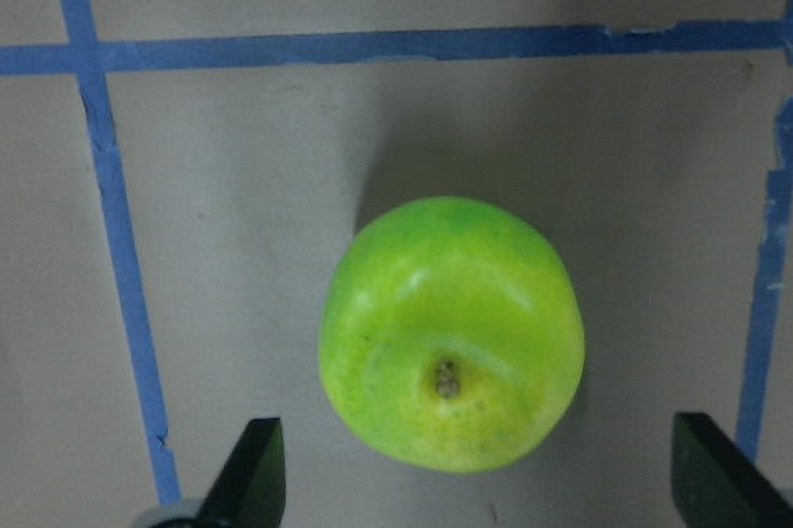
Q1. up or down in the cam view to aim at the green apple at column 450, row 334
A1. Up.

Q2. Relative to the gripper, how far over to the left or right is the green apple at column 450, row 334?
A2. 0.5 cm to the left.

